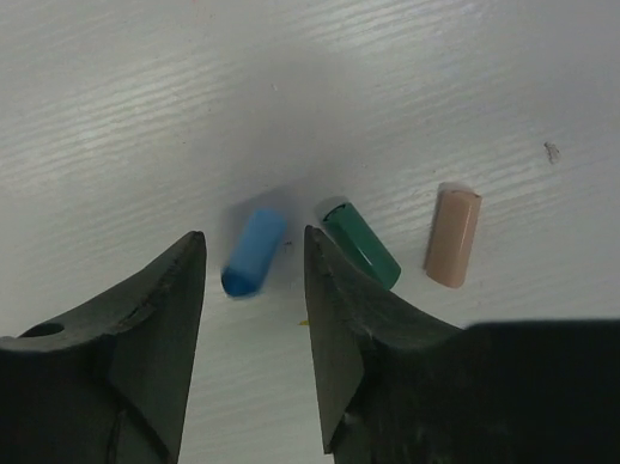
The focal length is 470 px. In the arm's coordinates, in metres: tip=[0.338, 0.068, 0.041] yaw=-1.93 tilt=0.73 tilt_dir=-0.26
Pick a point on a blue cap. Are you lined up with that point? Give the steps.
Blue cap: pixel (242, 278)
Where the gripper would land if lowered straight down: (256, 236)
Error right in the picture: about -0.004 m
Error up in the picture: about -0.011 m
Picture right, in the arm's axes = (cos(yaw), sin(yaw)) = (cos(-1.93), sin(-1.93)) = (-0.352, -0.936)
Picture up, in the arm's axes = (-sin(yaw), cos(yaw)) = (0.936, -0.352)
Move = error right * picture right + error up * picture up = -0.004 * (-0.352, -0.936) + (-0.011) * (0.936, -0.352) = (-0.009, 0.008) m
Target = tip + move = (0.338, 0.068) + (-0.009, 0.008) = (0.329, 0.076) m
Distance to move = sqrt((-0.009)^2 + 0.008^2) = 0.012 m
Lined up (within 0.02 m)? 0.012 < 0.02, so yes
